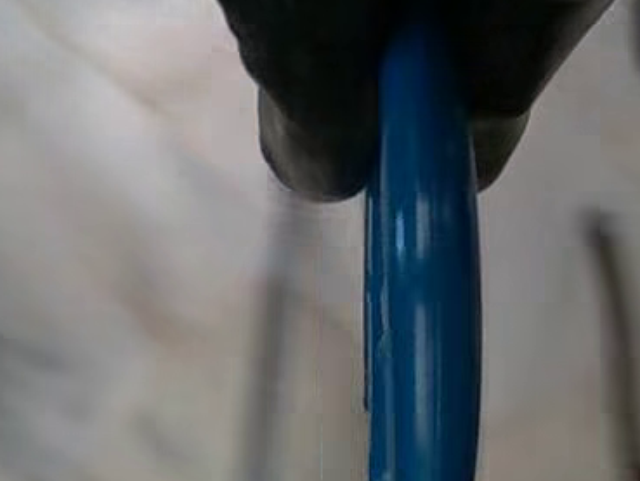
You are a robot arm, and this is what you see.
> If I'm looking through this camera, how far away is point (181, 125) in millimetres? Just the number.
613
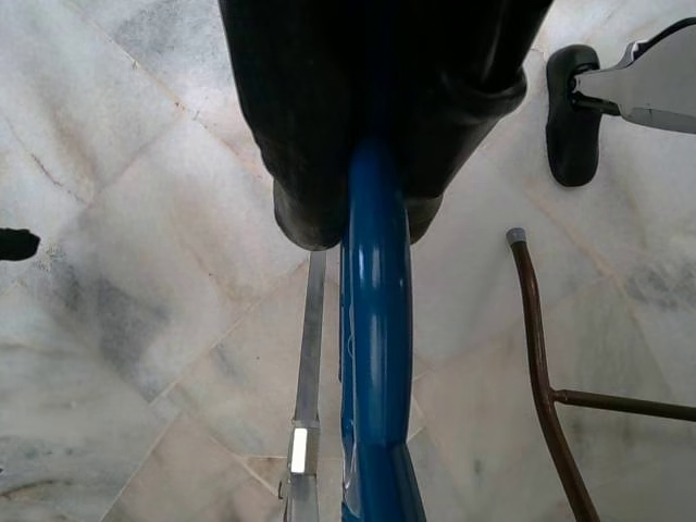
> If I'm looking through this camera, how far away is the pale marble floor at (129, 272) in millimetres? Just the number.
614
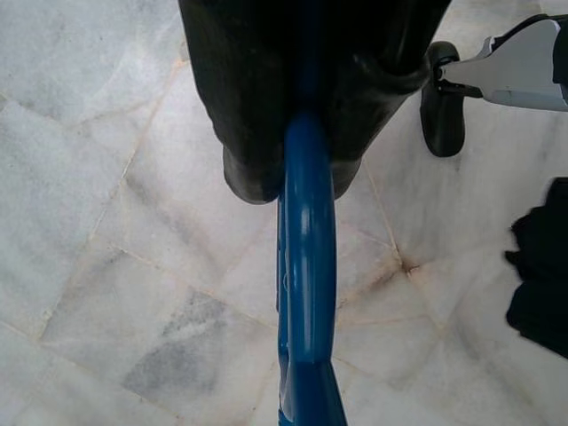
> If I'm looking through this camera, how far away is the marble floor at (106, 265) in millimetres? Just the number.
641
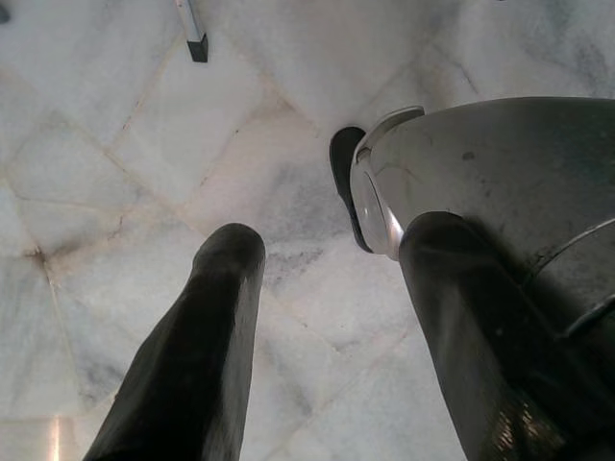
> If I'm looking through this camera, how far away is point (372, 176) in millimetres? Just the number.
288
